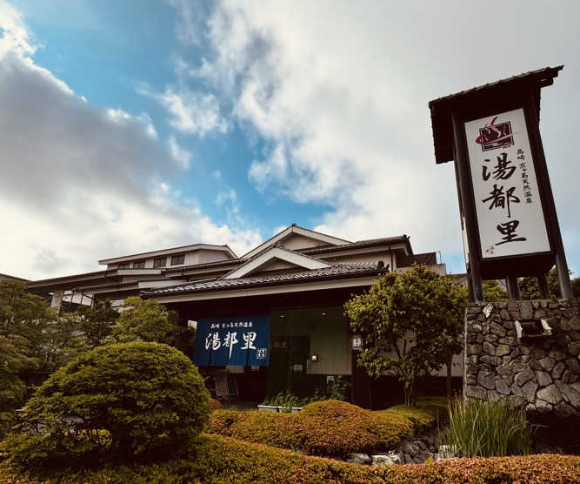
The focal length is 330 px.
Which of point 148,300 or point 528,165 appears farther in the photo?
point 148,300

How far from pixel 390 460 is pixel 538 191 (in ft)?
20.7

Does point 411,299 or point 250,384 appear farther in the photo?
point 250,384

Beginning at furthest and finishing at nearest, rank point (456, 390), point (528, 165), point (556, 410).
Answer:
point (456, 390) > point (528, 165) > point (556, 410)

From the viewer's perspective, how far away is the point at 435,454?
5.52m

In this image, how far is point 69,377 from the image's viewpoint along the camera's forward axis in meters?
3.41

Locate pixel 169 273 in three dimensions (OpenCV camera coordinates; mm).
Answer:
(-8723, 2415, 24120)

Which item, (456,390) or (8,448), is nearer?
(8,448)

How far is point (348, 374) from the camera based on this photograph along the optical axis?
484 inches

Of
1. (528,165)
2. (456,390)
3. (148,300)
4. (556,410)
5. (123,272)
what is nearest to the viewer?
(556,410)

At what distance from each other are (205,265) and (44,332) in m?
9.75

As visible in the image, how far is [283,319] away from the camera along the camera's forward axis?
1206cm

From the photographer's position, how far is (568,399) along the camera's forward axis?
5269mm

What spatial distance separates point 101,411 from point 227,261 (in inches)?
749

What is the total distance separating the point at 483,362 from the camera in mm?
6147

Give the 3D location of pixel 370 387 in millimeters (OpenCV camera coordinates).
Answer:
(2299, 4198, 9001)

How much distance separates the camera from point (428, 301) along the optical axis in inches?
305

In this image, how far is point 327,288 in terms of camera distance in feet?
32.6

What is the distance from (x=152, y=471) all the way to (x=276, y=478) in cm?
118

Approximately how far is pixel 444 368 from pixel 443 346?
433 centimetres

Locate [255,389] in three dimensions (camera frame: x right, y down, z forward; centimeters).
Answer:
(-138, 597, 1287)

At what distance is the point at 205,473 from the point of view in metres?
3.09

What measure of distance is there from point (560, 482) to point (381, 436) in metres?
3.12
